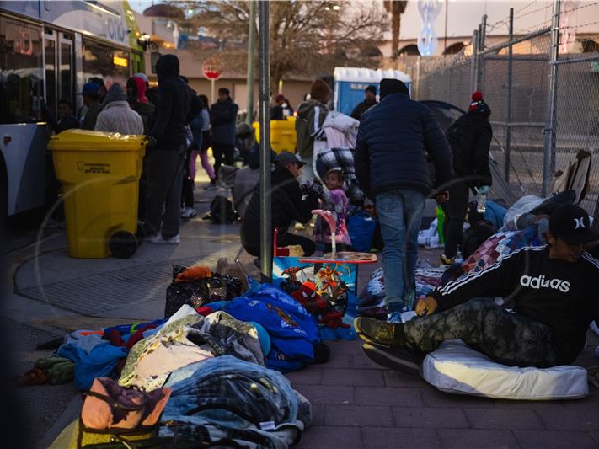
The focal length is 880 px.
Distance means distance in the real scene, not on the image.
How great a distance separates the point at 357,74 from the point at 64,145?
1183 cm

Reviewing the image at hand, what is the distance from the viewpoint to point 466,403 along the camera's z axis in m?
5.00

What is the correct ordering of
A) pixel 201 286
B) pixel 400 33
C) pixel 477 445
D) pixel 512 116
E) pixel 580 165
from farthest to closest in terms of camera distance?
1. pixel 400 33
2. pixel 512 116
3. pixel 580 165
4. pixel 201 286
5. pixel 477 445

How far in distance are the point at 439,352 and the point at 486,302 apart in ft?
1.35

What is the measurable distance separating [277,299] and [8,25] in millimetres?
6205

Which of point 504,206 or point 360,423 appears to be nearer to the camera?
point 360,423

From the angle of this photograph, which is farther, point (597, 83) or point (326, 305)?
point (597, 83)

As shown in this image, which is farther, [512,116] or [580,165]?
[512,116]

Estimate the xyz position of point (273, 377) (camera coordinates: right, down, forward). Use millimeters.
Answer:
(-132, 774, 4453)

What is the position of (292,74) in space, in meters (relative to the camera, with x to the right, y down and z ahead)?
(-0.34, -7.62, 44.81)

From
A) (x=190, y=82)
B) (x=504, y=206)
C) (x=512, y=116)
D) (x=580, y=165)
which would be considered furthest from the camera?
(x=190, y=82)

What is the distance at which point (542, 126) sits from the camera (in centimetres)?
1086

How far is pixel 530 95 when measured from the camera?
39.3 feet

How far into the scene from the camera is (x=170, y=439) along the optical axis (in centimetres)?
389

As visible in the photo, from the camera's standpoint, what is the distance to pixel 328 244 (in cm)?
884

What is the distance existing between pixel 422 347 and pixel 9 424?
3316mm

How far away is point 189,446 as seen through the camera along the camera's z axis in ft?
12.8

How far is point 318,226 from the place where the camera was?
354 inches

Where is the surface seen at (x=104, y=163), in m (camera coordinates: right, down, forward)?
(-2.13, -0.67, 9.60)

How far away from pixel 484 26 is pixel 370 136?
6.96 m

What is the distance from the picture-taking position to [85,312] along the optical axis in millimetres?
7342

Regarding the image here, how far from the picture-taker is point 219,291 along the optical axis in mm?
6118

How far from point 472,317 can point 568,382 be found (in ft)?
2.09
